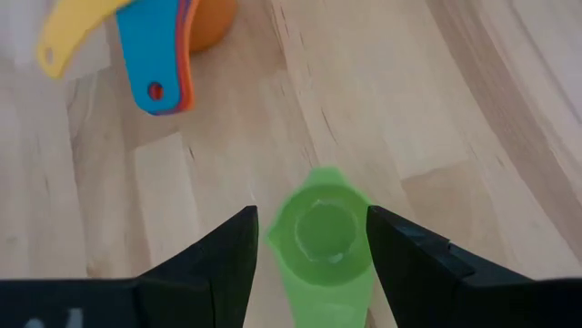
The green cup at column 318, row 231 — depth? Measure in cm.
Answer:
Roughly 17.5 centimetres
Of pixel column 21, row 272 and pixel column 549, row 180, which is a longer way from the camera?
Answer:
Pixel column 21, row 272
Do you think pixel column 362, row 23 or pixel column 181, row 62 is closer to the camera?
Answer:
Pixel column 181, row 62
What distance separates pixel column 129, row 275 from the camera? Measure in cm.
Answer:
Roughly 20.1 centimetres
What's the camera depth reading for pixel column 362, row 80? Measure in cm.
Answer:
Roughly 20.6 centimetres
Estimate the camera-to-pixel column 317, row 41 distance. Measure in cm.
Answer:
Roughly 21.8 centimetres
